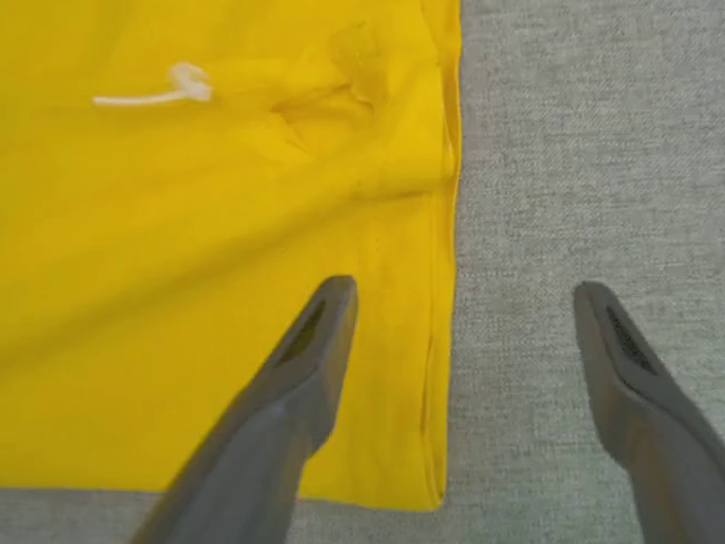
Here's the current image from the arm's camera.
> For this image, determine the depth of the surface at (x=709, y=359). No need to be exact.
11 centimeters
> how far away is the surface at (x=683, y=229) from the camera in this shot
No need to be exact.
11 centimeters
> So how far is the surface at (x=194, y=206) from the surface at (x=246, y=126)? No need to be exact.
2 centimeters
> how far away is the surface at (x=172, y=399) from the camera in this shot
No need to be exact.
14 centimeters
